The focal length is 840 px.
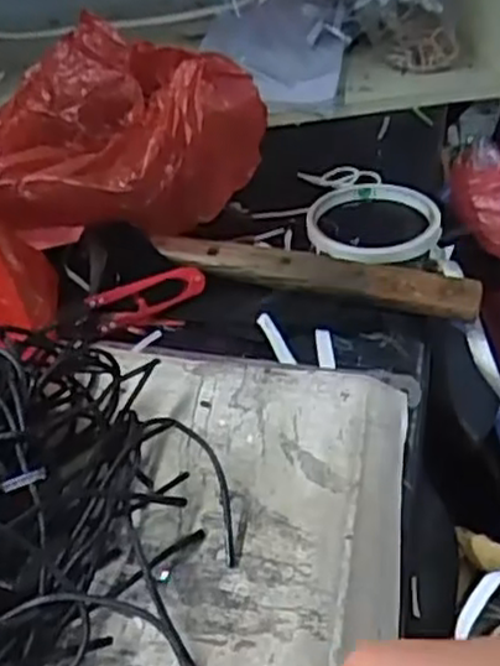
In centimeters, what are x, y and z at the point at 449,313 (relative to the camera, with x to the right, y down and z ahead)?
(11.3, -1.1, 47.2)

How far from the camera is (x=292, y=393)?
1.306 ft

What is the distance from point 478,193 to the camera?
68.7 centimetres

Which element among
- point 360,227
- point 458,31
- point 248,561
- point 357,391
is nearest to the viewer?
point 248,561

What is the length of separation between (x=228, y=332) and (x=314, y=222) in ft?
0.404

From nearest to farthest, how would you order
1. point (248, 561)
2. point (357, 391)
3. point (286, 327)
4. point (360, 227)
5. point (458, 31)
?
point (248, 561) → point (357, 391) → point (286, 327) → point (360, 227) → point (458, 31)

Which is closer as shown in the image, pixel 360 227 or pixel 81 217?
pixel 81 217

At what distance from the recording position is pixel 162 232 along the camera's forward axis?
19.68 inches

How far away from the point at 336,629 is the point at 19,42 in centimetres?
65.3

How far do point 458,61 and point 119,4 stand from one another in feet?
1.168

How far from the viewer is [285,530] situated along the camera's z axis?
33.6 cm

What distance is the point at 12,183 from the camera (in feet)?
1.548

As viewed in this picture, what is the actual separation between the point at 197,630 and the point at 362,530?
0.258ft

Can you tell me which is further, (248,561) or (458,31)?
(458,31)

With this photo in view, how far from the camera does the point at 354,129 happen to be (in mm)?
686

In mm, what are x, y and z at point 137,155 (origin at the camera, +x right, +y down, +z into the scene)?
(-64, -102, 486)

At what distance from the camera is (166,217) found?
1.613ft

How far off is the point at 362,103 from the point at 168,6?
27.4 centimetres

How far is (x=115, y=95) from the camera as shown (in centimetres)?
59.8

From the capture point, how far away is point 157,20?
834 mm

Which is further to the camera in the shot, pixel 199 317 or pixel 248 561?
pixel 199 317

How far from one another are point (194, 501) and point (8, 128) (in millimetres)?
349

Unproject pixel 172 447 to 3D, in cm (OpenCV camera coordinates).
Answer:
(-3.4, 5.0, 37.2)
